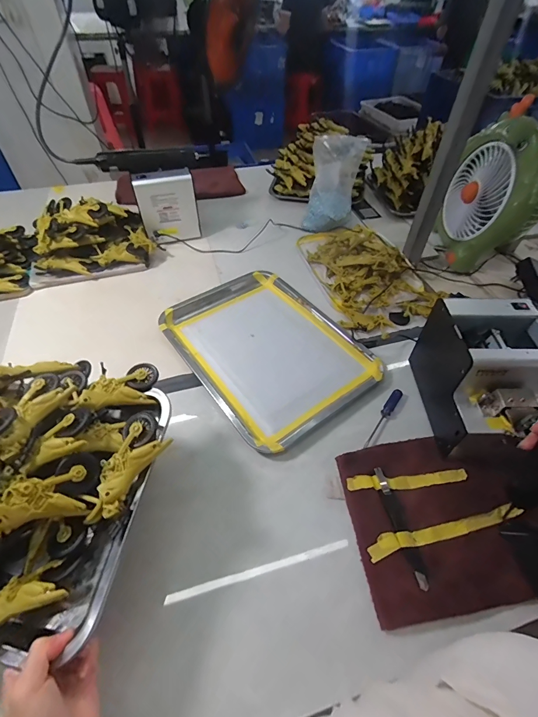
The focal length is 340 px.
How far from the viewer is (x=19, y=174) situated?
6.113 feet

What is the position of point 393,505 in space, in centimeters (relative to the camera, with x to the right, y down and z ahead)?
(15.6, 18.4, 43.0)

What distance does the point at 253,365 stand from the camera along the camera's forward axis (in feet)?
1.915

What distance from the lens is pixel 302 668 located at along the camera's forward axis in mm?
341

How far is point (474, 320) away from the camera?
0.466 meters

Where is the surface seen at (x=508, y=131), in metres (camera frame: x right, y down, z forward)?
(0.462, -0.439, 0.663)

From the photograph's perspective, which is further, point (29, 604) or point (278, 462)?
point (278, 462)

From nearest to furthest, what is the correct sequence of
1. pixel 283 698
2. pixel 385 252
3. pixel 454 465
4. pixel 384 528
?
pixel 283 698 → pixel 384 528 → pixel 454 465 → pixel 385 252

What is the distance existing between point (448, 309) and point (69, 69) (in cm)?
211.4

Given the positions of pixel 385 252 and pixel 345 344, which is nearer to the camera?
pixel 345 344

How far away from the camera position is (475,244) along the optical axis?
0.702 meters

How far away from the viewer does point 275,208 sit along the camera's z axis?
0.958 m

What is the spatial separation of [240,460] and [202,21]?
6.275 ft

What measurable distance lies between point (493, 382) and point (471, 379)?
3.4 cm

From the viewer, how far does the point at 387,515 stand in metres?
0.422

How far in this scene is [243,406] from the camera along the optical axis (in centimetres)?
53.0

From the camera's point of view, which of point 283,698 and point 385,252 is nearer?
point 283,698

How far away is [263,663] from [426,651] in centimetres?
16.4

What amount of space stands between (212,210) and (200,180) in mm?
108

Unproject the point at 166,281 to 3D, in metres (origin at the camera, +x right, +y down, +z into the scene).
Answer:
(-0.221, -0.166, 0.737)

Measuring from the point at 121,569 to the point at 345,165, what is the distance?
0.817 metres

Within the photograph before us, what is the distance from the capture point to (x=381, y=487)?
0.444m

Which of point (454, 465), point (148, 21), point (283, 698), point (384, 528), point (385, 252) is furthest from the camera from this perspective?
point (148, 21)
